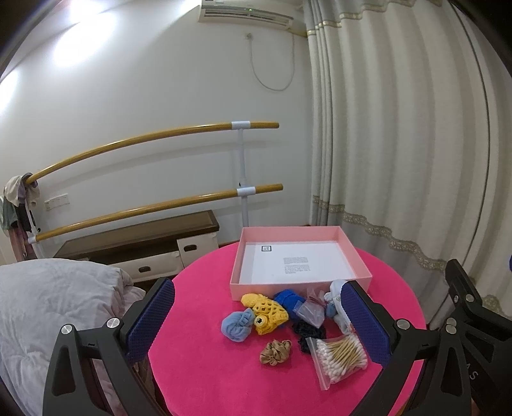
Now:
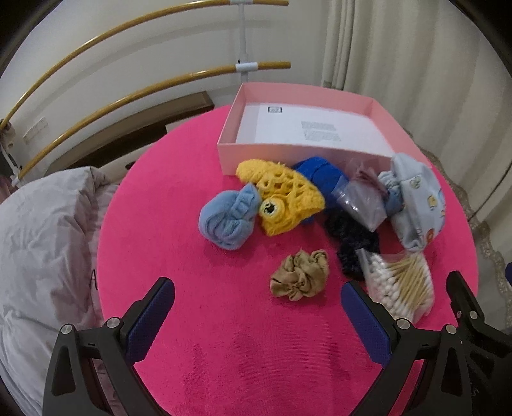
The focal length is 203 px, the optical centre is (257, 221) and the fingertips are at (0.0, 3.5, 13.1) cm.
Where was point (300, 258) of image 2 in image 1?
[274, 343]
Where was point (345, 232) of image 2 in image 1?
[302, 330]
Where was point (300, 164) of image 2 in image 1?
[278, 294]
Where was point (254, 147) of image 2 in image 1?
[251, 285]
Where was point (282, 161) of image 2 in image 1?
[266, 294]
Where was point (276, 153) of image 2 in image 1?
[264, 289]
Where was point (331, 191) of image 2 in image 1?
[292, 309]
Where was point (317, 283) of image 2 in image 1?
[283, 355]
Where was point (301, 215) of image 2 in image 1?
[276, 323]
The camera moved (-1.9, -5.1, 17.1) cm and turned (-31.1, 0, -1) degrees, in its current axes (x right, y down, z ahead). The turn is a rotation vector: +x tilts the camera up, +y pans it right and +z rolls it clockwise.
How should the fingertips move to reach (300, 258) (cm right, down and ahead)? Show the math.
In image 1: (274, 343)
Lens distortion: too large to triangulate
Estimated depth ≈ 17.5 cm
Right of the camera = (x - centre x) * depth / focal length = (300 - 257) * 17.5 / 203 = 3.7 cm
Down from the camera = (y - centre y) * depth / focal length = (258 - 221) * 17.5 / 203 = 3.2 cm
Offset = (right, down, depth) - fingertips = (3.7, 3.2, 17.5) - (0.0, 3.5, 13.1) = (3.7, -0.3, 4.4) cm
If I closed now, would that point be between the fingertips? no
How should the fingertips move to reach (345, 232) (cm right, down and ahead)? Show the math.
In image 1: (302, 330)
Lens distortion: noticeable, but triangulation still works here
Without the rotation = (302, 330) rotated by (31.1, 0, 1) degrees = (296, 211)
Parallax in x = 296 - 345 = -49 px
Pixels from centre = 296 - 257 = 39 px
Depth = (focal length * move right - pixels from centre * move ahead) / parallax = (203 * (-1.9) - 39 * 17.1) / (-49) = (-385.7 - 666.9) / (-49) = -1052.6 / (-49) = 21.5 cm
Right of the camera ≈ 9.9 cm
Down from the camera ≈ 1.2 cm
Offset = (right, down, depth) - fingertips = (9.9, 1.2, 21.5) - (0.0, 3.5, 13.1) = (9.9, -2.3, 8.4) cm
If I closed now, would that point be between the fingertips? no
